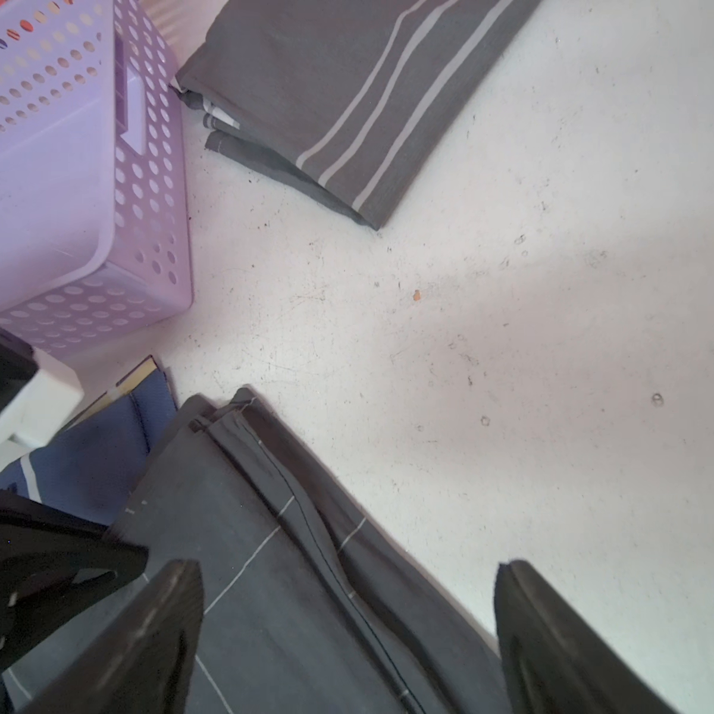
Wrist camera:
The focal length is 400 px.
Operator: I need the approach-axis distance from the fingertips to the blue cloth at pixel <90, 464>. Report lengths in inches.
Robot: 6.2 in
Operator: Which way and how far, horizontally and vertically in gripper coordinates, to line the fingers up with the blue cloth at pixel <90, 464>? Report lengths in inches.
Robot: left: 7.5 in, then down: 4.0 in
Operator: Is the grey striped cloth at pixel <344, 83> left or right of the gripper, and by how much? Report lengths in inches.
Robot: left: 0.4 in
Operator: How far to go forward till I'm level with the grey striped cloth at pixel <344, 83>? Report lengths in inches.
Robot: 10.2 in
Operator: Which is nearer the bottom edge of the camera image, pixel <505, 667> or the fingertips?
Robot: pixel <505, 667>
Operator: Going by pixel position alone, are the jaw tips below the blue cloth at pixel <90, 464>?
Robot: yes
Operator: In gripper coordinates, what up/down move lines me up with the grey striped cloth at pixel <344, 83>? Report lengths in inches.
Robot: up: 4.8 in
